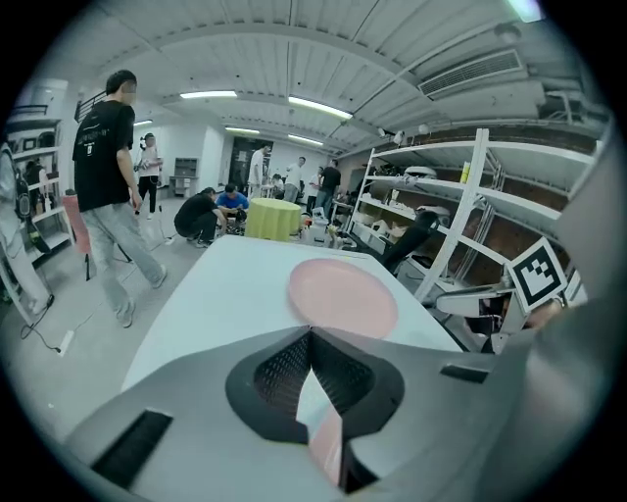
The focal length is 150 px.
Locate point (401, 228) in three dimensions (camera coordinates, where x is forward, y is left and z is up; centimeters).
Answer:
(169.4, -110.0, 27.0)

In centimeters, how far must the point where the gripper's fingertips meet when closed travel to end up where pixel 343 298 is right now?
24.1

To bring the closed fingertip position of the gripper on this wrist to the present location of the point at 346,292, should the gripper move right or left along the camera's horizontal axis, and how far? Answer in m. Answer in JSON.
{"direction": "right", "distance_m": 0.073}

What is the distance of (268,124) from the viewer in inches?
160.53

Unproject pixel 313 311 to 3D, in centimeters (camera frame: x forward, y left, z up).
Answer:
(28.0, 0.0, -12.1)

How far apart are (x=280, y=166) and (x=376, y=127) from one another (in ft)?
13.004

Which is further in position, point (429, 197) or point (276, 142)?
point (276, 142)

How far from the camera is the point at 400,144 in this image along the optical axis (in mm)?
1831

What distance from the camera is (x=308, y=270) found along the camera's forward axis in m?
0.377

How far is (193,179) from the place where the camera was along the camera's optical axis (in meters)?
3.731

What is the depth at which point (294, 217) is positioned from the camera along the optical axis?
1.610m

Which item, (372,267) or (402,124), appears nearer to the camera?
(372,267)

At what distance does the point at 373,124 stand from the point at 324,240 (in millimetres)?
3254

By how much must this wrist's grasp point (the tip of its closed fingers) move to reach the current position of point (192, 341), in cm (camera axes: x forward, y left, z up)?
(4.9, 18.4, -8.0)

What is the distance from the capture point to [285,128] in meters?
4.231

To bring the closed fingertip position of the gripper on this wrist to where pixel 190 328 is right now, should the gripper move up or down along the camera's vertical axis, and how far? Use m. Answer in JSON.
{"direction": "down", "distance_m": 0.069}

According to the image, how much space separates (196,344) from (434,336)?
0.477m

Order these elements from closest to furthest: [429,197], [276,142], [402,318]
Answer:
[402,318]
[429,197]
[276,142]

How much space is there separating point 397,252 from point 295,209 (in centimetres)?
112.5

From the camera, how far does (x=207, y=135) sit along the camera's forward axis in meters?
3.414

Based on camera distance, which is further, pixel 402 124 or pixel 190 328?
pixel 402 124

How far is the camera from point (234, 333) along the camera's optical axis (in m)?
0.196

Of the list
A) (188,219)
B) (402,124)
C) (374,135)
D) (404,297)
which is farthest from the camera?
(374,135)

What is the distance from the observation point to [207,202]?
1.581 metres

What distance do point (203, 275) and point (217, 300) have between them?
90 mm

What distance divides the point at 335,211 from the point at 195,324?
4.476 m

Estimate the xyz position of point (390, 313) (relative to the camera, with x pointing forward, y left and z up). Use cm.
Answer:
(29.1, -16.9, -13.9)
